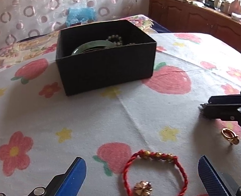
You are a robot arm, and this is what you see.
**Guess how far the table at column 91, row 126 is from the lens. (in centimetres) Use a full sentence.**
The table at column 91, row 126 has a depth from the camera of 17.0 cm.

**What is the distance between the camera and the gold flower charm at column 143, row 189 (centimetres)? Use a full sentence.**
The camera sees the gold flower charm at column 143, row 189 at a depth of 11.3 cm.

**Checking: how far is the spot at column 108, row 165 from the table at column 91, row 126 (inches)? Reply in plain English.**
Straight-line distance, the spot at column 108, row 165 to the table at column 91, row 126: 2.0 in.

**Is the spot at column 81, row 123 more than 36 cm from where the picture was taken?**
No.

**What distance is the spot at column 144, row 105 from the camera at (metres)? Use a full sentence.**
In camera coordinates, the spot at column 144, row 105 has a depth of 0.191 m.

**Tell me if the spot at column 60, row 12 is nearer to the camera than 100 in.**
Yes.

